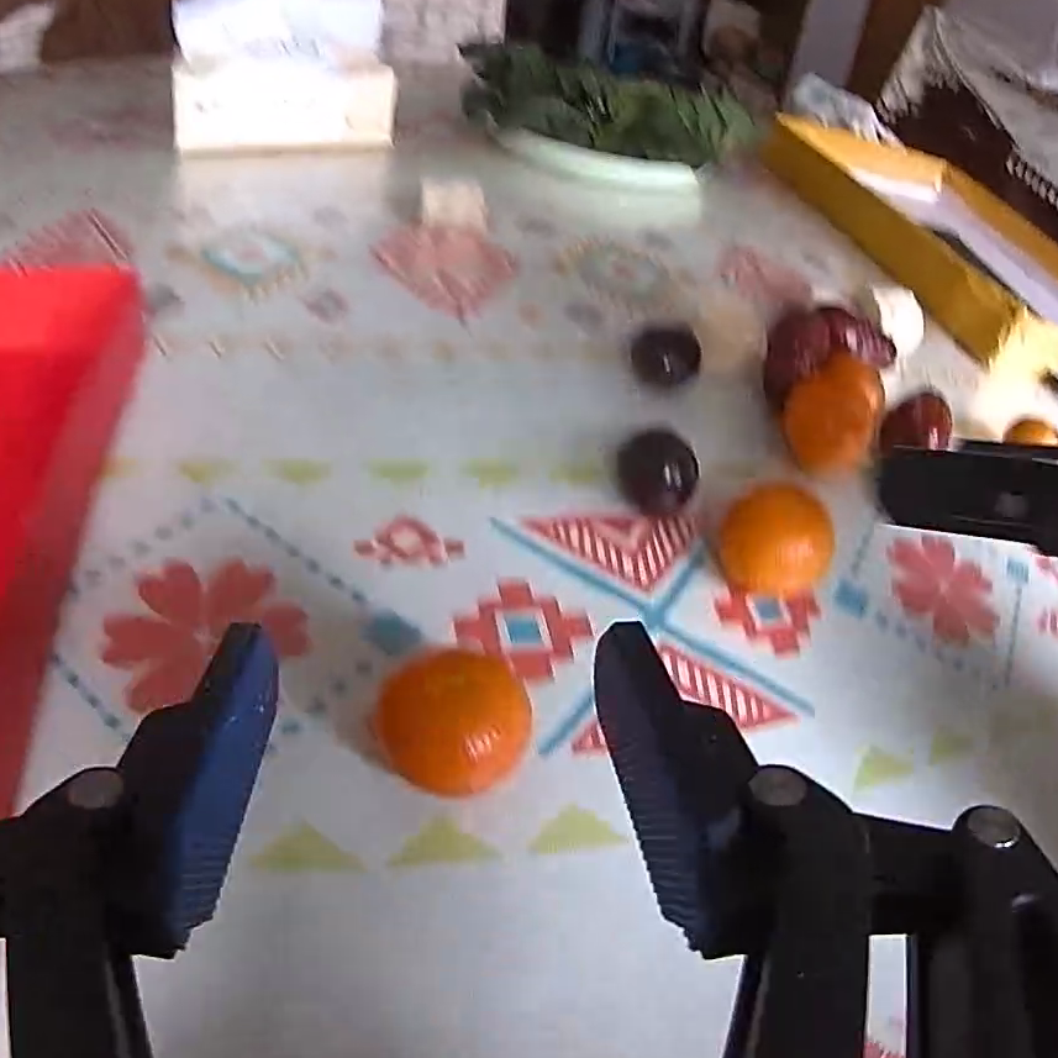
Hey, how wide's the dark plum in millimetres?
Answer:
Somewhere near 28 millimetres.
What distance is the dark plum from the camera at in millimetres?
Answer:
That's 228 millimetres.
